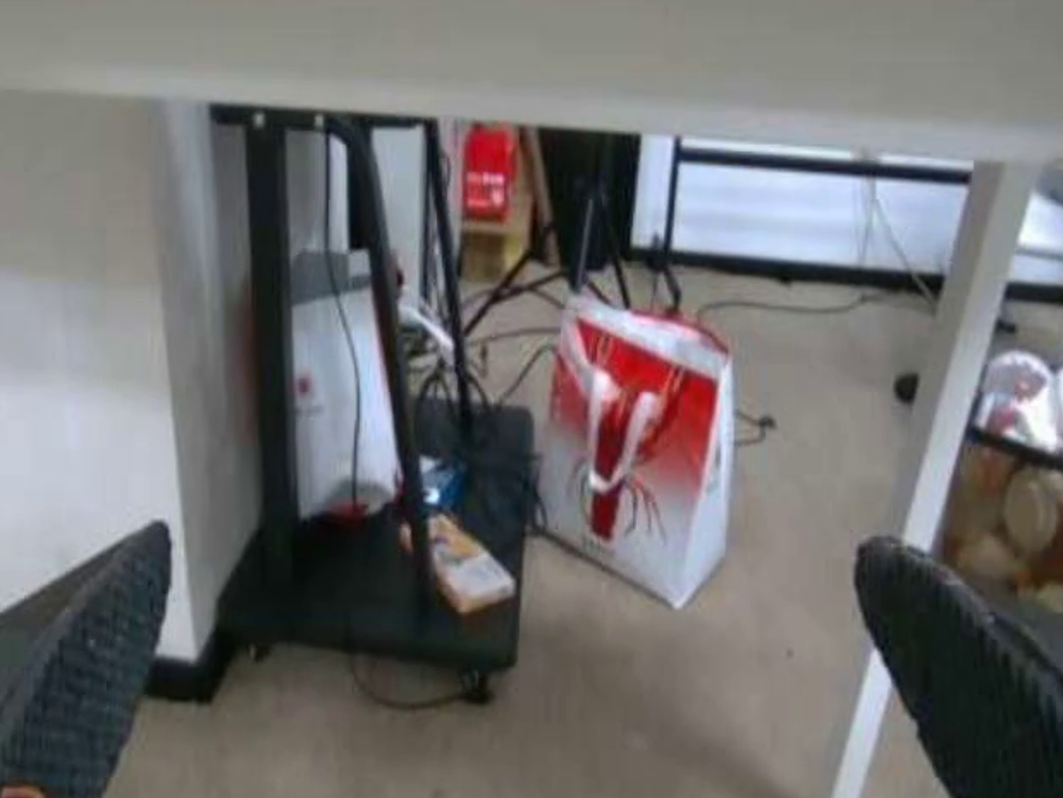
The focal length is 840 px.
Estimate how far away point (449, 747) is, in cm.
109.8
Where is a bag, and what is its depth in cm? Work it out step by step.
Pixel: (640, 423)
Opposite edges: (546, 440), (732, 464)
Apparent size = sqrt((732 - 546)**2 + (464 - 440)**2) = 188 px
Actual size ~ 31.1 cm
Depth = focal length * actual size / apparent size = 840 * 31.1 / 188 = 139.0 cm
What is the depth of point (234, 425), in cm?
116.0
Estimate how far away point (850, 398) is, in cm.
195.1
